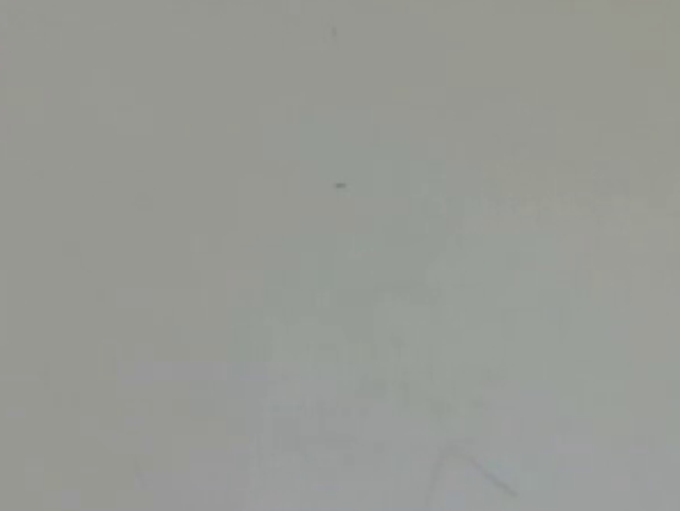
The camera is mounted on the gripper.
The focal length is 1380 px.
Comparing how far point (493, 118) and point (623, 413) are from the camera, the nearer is point (623, 413).
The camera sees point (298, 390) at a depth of three hundred sixty-three millimetres.
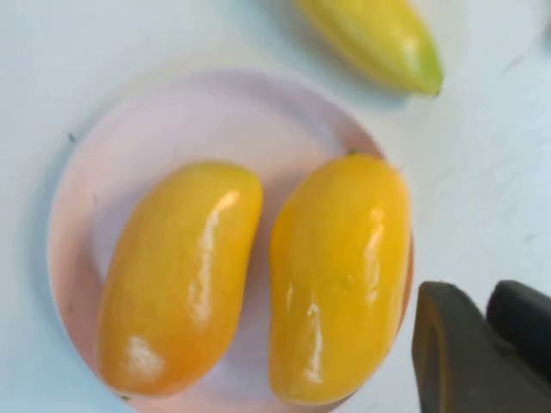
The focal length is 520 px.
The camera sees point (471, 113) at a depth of two hundred sixty-five millimetres.
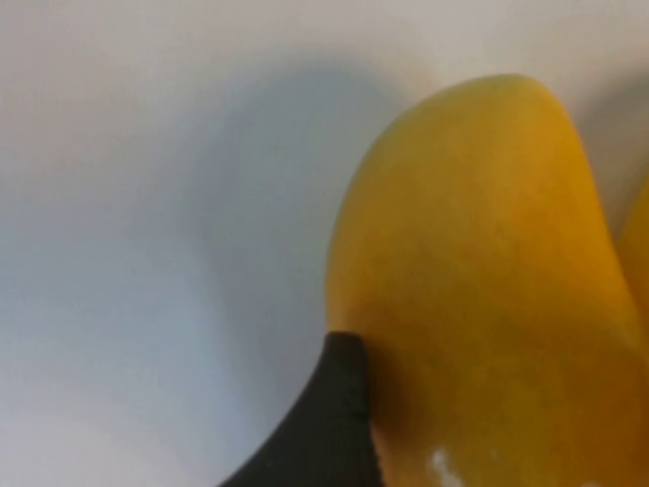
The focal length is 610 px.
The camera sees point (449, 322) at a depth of ninety-seven millimetres.
